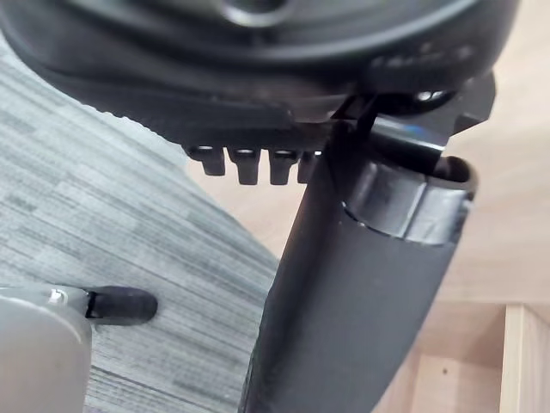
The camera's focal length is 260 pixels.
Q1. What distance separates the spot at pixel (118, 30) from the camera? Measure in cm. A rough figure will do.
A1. That's 4 cm.

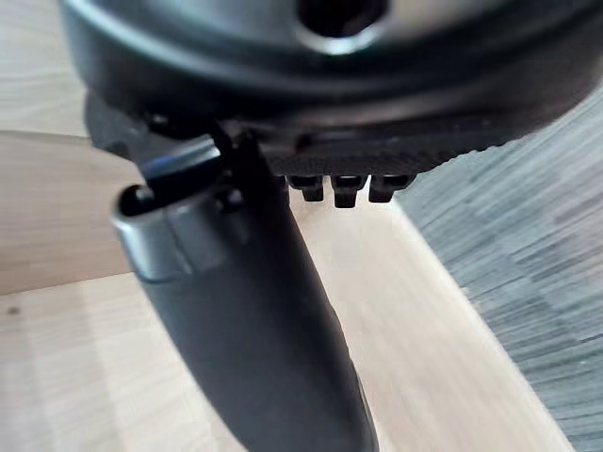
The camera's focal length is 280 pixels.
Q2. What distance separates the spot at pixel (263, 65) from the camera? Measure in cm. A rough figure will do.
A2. That's 4 cm.

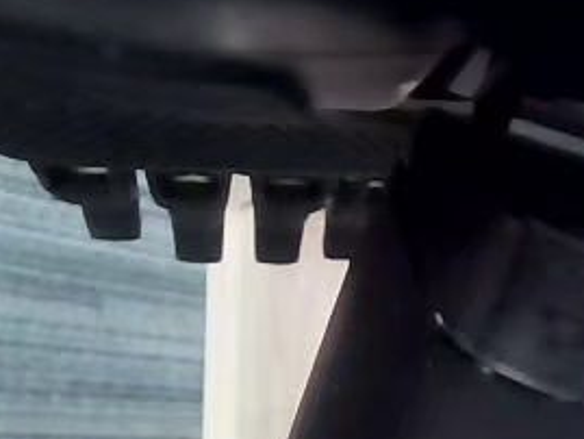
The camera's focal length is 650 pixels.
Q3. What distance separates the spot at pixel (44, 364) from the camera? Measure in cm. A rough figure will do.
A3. That's 46 cm.

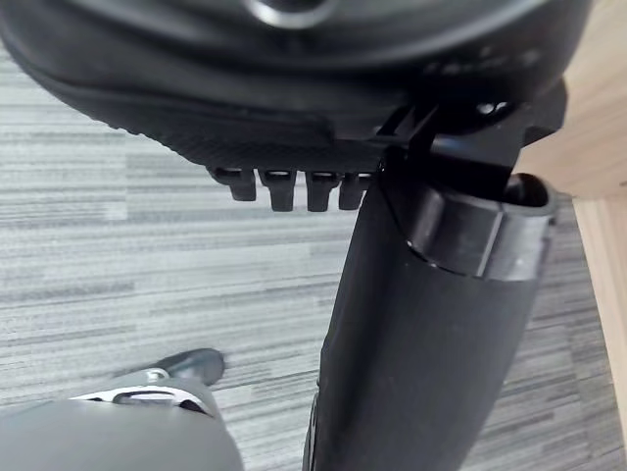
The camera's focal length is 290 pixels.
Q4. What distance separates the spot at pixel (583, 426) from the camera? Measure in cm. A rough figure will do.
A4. That's 70 cm.

